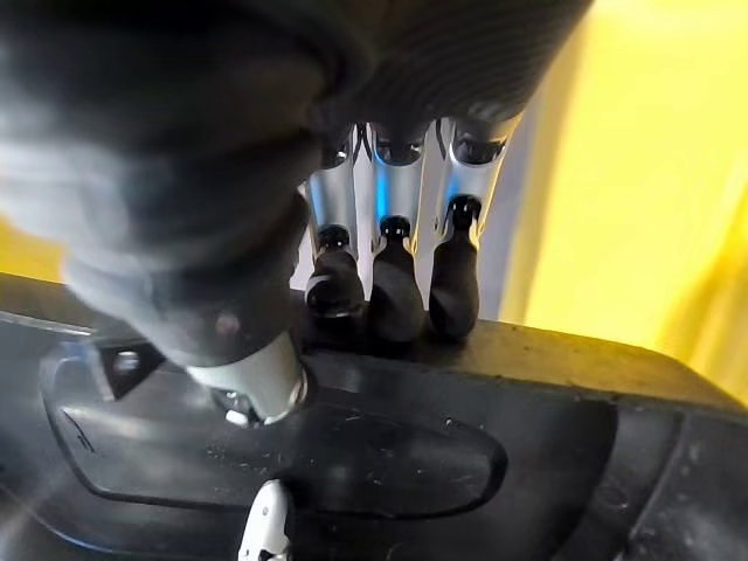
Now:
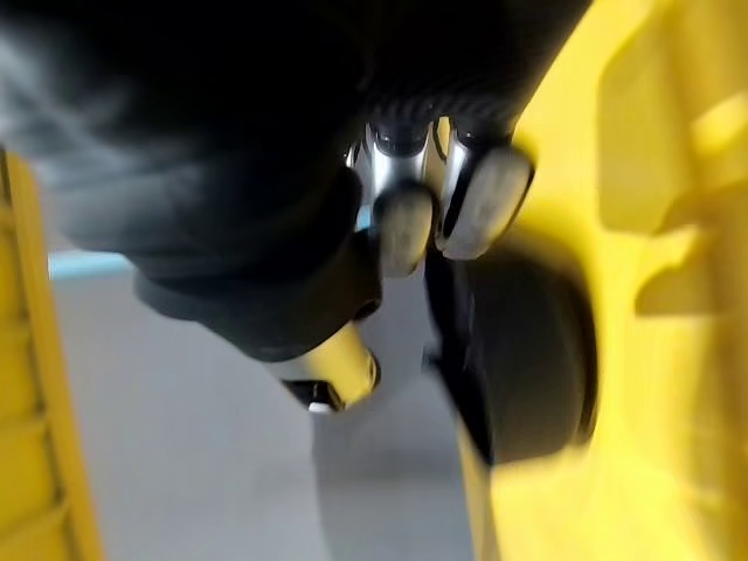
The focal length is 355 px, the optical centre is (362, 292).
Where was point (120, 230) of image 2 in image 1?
on the gripper
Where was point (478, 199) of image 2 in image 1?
moved
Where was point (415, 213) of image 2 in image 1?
moved
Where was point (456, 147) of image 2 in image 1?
on the gripper
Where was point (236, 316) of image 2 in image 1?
on the gripper
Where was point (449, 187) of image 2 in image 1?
on the gripper
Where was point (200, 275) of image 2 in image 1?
on the gripper
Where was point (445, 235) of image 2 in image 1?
on the gripper
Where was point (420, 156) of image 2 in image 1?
on the gripper
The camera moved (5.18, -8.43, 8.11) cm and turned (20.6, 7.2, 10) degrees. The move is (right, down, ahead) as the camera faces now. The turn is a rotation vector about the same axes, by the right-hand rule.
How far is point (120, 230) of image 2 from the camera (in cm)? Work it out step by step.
Match in image 1: it moves with the camera, so can't triangulate
Depth ≈ 6.6 cm
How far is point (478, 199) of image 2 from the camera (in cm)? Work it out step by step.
Match in image 1: it moved, so can't triangulate
Depth ≈ 10.2 cm
